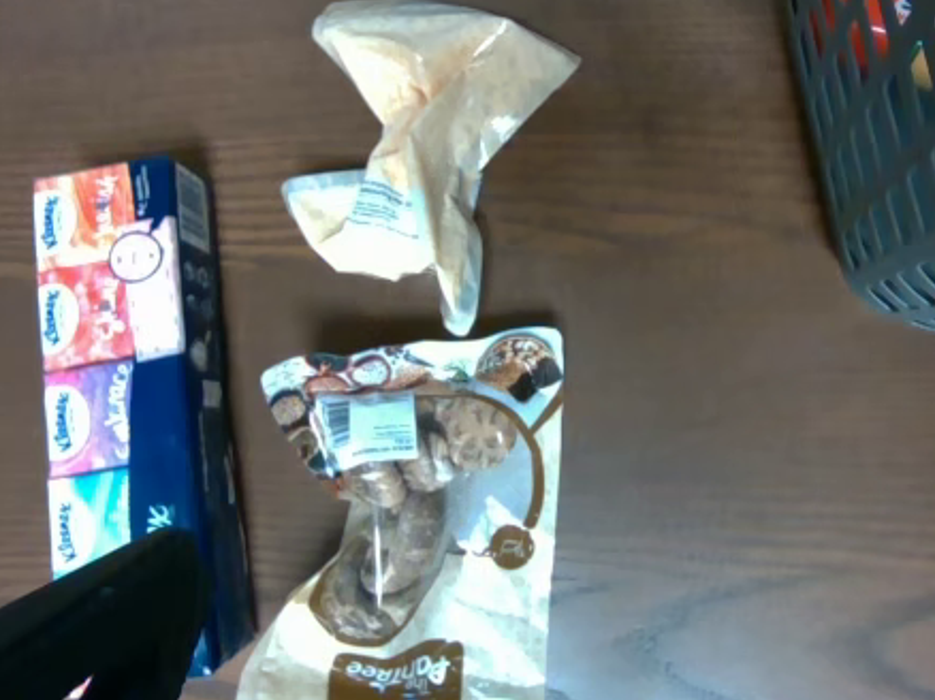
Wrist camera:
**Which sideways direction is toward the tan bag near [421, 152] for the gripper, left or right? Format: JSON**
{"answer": "left"}

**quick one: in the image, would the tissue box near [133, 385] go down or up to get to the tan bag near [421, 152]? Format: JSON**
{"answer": "up"}

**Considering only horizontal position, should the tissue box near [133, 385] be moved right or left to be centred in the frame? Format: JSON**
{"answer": "right"}

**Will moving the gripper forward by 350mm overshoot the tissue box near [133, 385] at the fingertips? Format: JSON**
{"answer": true}

